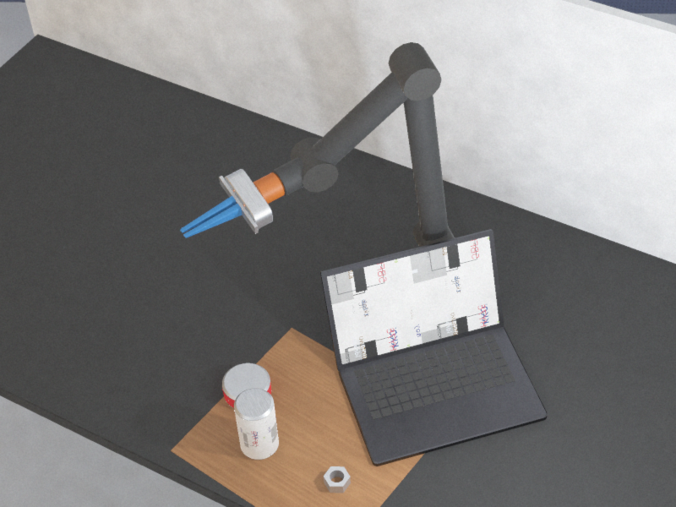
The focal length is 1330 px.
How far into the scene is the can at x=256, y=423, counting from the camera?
About 2.18 meters
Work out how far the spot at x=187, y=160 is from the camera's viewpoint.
About 2.77 meters
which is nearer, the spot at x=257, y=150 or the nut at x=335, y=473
The nut at x=335, y=473
